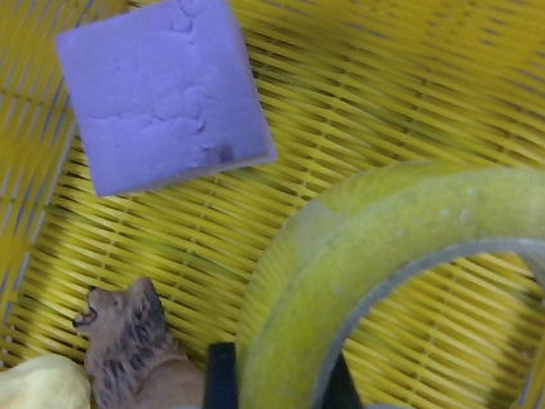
Q1. Can you measure the point at (69, 210) to the point at (9, 281)? In inches, please.
A1. 1.6

Q2. Compute the depth of the point at (457, 403) in camera coordinates. In inches, please.
A2. 9.4

Q3. What's the range from the camera to the point at (389, 223)? In inches, please.
A3. 5.0

Q4. Which is farther out, the point at (472, 218) or the point at (9, 281)?
A4. point at (9, 281)

Q5. Depth check: which is nearer the camera, the point at (69, 210) or the point at (359, 218)?
A5. point at (359, 218)

Q6. I'd like to know the distance between the point at (457, 403) and the point at (389, 223). In inches, please.
A6. 5.6

Q7. Please estimate how far the point at (472, 218) lies from the point at (429, 44). In inches, please.
A7. 5.0

